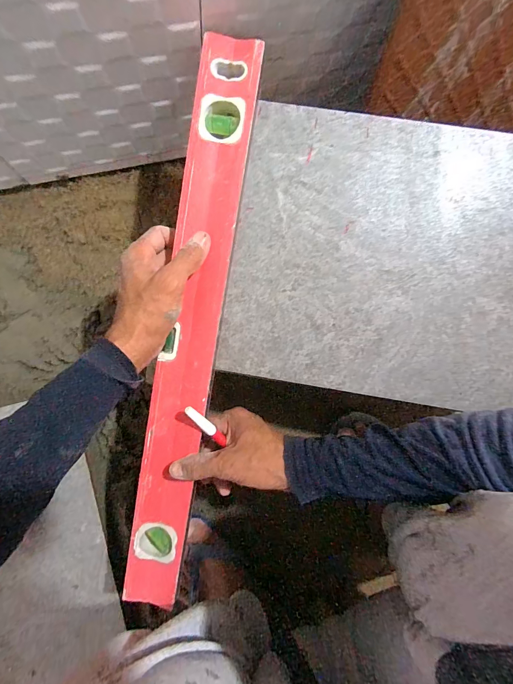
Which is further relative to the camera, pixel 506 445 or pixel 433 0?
pixel 433 0

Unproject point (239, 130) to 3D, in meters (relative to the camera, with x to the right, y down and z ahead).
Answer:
(-0.016, -0.205, 0.321)

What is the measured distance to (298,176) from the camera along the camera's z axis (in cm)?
34.6

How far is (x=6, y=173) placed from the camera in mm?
433

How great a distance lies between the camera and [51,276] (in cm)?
48.4

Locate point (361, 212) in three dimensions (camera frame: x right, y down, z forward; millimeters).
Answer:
(109, -135, 345)

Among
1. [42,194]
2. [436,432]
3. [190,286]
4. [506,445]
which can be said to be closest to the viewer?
[506,445]

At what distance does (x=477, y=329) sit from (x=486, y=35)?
297 mm

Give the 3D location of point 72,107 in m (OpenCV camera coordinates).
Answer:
(-0.201, -0.255, 0.362)

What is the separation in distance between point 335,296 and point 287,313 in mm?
54

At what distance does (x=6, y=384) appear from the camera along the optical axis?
458 millimetres

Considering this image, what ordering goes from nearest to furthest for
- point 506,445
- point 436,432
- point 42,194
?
point 506,445 < point 436,432 < point 42,194

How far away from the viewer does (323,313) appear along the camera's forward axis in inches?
14.00

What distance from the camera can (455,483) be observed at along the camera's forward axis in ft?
0.881

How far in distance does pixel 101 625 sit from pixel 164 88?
66.9 cm

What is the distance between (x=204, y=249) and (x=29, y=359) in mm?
326

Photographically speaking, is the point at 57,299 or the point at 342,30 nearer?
the point at 342,30

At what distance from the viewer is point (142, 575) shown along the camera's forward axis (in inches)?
14.37

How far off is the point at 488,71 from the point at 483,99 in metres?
0.046

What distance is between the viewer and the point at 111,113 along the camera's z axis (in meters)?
0.384

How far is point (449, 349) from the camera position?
13.90 inches

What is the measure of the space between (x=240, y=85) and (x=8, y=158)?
306mm

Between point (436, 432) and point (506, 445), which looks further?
point (436, 432)
